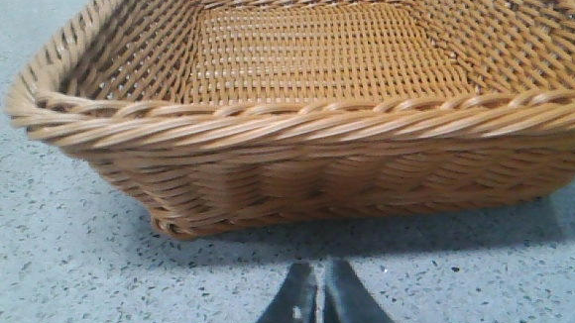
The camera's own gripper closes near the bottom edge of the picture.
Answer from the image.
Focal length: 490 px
Operator: Move the jaws to point at the brown wicker basket at [328, 133]: how far each way?
Options: right 0.4 centimeters, then up 3.4 centimeters | right 0.4 centimeters, then down 3.4 centimeters
Robot: right 0.4 centimeters, then up 3.4 centimeters
Operator: Quick check: fingertips to the brown wicker basket at [328, 133], along the approach axis, how far?
Options: 4.6 centimeters | 8.8 centimeters | 32.9 centimeters | 17.0 centimeters
Robot: 4.6 centimeters
